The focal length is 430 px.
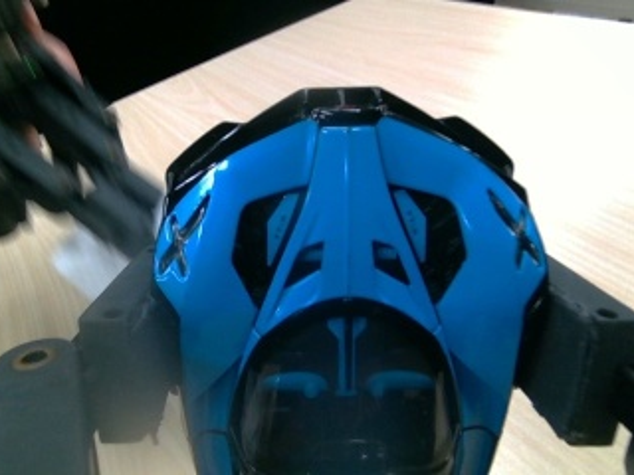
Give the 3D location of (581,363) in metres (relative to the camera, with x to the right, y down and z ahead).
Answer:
(0.041, 0.019, 0.068)

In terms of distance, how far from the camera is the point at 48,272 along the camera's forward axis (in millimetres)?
303

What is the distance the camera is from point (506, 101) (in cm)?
35.8

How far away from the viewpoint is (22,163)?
0.151 m

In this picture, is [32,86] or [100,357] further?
[32,86]

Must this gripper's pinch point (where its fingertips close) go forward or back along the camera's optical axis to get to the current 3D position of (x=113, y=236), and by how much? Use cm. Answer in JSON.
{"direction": "forward", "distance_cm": 4.8}

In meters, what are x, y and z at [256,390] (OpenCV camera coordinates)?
(-0.010, 0.025, 0.068)

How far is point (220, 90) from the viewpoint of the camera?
482mm

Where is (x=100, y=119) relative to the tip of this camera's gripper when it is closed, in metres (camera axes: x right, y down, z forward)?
(-0.097, -0.057, 0.069)

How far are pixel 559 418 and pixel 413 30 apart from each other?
1.689ft

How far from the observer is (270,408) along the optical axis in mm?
69

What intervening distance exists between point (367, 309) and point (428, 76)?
0.399 m

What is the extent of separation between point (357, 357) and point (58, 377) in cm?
4.2

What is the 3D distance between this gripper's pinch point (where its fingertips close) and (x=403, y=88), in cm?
33.7

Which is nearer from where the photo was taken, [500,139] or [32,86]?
[32,86]

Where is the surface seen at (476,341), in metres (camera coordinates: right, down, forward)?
(0.025, 0.017, 0.070)

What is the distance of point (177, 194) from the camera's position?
0.069 m

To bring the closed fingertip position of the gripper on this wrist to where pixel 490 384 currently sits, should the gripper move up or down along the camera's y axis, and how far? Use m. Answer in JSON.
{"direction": "down", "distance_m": 0.018}

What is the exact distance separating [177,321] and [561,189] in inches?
10.72

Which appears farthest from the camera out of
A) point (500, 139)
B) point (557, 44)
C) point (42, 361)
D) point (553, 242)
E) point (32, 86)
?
point (557, 44)

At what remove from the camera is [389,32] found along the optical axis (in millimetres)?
515

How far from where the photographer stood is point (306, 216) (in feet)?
0.206

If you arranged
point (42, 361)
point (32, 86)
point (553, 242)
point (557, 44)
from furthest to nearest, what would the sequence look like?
point (557, 44), point (553, 242), point (32, 86), point (42, 361)

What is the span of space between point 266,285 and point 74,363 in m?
0.029

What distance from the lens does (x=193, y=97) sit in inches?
18.92
